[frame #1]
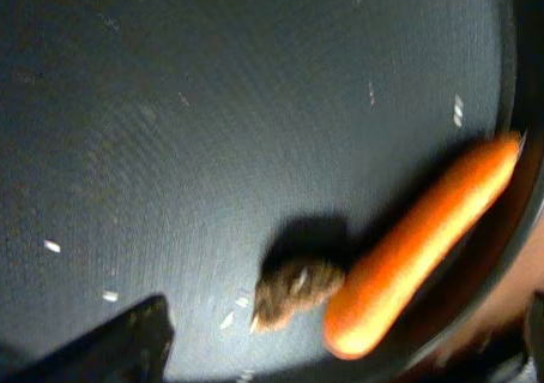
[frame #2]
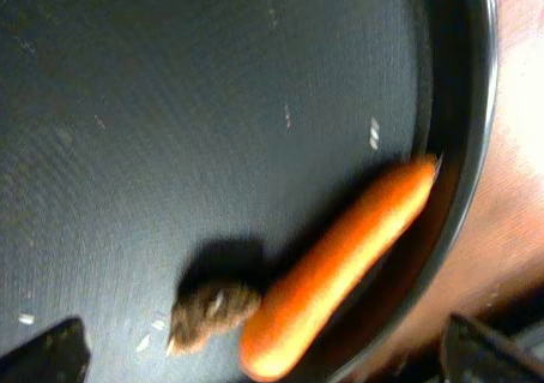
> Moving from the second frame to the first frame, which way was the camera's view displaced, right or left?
left
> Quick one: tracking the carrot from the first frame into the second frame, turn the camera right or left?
left
